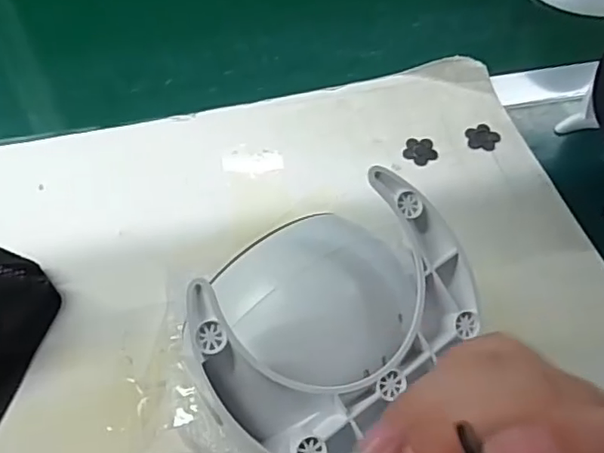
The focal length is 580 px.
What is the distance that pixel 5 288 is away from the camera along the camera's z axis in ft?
1.127

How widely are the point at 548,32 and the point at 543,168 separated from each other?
0.240 metres

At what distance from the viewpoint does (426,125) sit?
0.465 m

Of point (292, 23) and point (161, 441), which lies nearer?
point (161, 441)

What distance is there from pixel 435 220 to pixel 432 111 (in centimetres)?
25.2

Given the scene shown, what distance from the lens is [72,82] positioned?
3.119 feet

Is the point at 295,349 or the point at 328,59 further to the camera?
the point at 328,59

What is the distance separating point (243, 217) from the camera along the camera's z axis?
1.363 ft

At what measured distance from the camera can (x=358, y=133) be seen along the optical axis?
463 millimetres

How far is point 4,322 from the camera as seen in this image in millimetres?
343

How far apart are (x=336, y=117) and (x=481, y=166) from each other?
0.121m

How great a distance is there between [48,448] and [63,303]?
0.294 ft

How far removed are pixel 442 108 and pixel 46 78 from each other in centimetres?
70.4

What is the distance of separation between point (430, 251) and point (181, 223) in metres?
0.222

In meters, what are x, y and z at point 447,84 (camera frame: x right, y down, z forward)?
(0.123, -0.120, 0.487)

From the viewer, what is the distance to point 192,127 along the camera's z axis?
46.9cm

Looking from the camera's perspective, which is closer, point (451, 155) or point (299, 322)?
point (299, 322)

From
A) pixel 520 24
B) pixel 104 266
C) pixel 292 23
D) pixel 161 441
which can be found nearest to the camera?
pixel 161 441

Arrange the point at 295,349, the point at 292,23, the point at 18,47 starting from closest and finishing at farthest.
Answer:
the point at 295,349 < the point at 18,47 < the point at 292,23

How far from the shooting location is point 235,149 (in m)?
0.453

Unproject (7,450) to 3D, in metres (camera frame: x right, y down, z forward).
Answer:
(-0.163, 0.124, 0.321)

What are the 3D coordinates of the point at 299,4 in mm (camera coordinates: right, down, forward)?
(-5, -390, 1017)

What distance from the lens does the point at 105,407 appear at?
33.3cm
